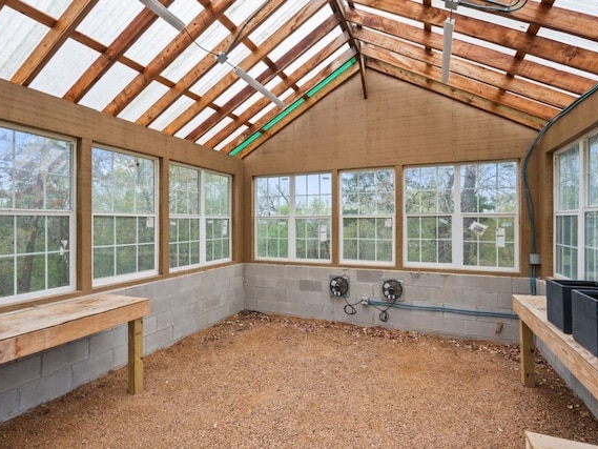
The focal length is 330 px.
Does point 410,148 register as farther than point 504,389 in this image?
Yes

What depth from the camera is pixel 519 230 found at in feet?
13.6

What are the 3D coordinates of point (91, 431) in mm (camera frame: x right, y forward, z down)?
(-1556, 2510, 1561)

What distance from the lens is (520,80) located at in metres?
3.26

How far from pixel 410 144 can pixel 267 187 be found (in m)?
2.45

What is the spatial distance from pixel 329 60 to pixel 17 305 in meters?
4.49

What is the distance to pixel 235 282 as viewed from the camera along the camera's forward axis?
558 cm

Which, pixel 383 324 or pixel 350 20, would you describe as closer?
pixel 350 20

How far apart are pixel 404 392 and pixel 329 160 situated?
3343 mm

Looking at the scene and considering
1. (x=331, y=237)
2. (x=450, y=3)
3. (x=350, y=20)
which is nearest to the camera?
(x=450, y=3)

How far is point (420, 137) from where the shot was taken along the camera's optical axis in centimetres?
453

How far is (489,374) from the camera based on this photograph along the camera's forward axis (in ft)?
10.7

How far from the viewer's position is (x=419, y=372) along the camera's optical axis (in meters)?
3.37

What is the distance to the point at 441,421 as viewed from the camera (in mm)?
2525

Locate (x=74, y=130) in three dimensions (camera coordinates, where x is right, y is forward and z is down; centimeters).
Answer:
(-217, 322, -90)

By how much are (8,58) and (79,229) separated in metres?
1.52

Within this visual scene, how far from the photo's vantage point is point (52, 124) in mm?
3033

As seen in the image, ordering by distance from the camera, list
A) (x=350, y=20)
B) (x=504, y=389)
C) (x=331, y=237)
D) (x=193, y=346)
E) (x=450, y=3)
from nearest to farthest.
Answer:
(x=450, y=3) → (x=504, y=389) → (x=350, y=20) → (x=193, y=346) → (x=331, y=237)

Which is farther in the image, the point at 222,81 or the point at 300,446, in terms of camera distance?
the point at 222,81

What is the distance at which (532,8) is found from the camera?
2274 millimetres

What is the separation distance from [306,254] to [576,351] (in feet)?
12.8

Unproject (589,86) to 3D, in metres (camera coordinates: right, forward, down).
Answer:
(2.53, 2.76, -1.20)

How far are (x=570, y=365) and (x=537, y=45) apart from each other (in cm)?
240
